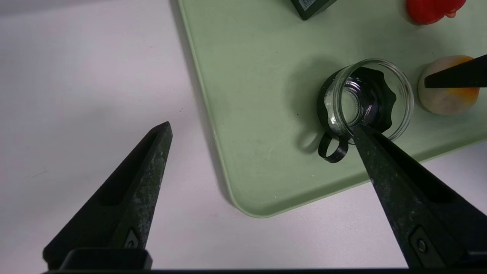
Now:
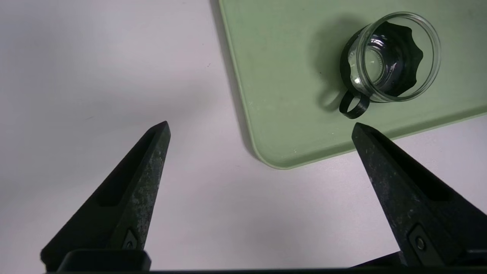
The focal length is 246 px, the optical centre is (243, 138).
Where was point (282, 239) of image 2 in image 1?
out of view
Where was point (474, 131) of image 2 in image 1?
[446, 167]
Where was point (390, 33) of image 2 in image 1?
[365, 77]
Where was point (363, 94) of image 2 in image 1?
[341, 137]
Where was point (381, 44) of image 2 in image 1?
[356, 86]
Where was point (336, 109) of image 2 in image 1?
[315, 151]
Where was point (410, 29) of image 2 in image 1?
[382, 73]
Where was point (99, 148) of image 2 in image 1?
[54, 204]
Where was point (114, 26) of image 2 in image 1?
[74, 69]
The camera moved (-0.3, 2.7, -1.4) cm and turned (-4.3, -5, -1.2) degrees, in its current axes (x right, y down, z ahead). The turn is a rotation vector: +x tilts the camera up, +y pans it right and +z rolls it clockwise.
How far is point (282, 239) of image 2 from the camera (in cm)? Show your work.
Same point in image 1: out of view, so can't triangulate
Depth by eye: about 27.0 cm
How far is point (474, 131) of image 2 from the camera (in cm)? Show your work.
Same point in image 1: (446, 167)
Lens distortion: small
With the camera's turn undone = (446, 167) rotated by (4.3, 5, 1.2) degrees = (483, 155)
Disparity in y = 155 - 131 = 24 px
Pixels from centre = 155 - 138 = 17 px
Depth = (focal length * move down - pixels from centre * move ahead) / disparity = (246 * 2.7 - 17 * (-1.4)) / 24 = (664.2 - (-23.8)) / 24 = 688 / 24 = 28.7 cm
